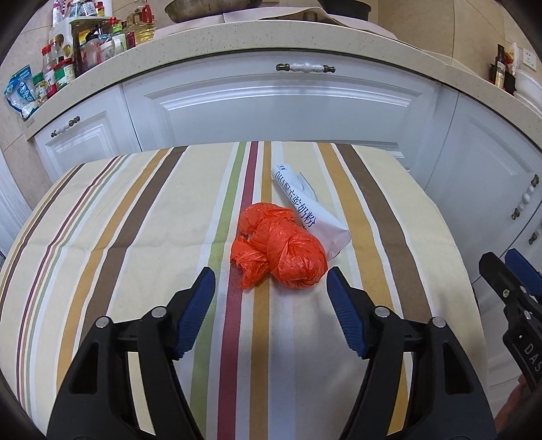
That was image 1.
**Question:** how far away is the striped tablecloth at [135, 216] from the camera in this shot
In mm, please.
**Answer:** 216

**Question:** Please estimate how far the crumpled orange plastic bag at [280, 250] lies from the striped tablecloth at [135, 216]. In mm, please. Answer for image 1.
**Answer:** 192

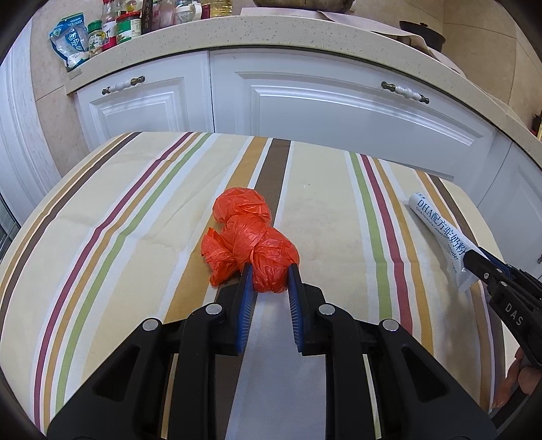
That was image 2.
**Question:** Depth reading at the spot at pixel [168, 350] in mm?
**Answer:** 60

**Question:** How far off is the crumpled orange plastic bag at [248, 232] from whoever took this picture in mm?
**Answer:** 121

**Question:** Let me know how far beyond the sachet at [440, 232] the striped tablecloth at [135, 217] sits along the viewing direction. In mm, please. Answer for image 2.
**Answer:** 31

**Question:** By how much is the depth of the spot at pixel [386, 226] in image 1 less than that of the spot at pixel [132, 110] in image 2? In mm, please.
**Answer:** 149

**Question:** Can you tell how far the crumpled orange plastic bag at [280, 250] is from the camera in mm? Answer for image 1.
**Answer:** 134

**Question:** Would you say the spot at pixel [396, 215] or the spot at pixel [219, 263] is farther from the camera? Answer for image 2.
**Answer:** spot at pixel [396, 215]

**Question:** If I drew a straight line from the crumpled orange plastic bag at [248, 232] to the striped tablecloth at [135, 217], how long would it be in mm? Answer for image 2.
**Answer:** 153

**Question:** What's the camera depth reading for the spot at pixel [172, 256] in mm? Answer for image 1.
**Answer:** 178

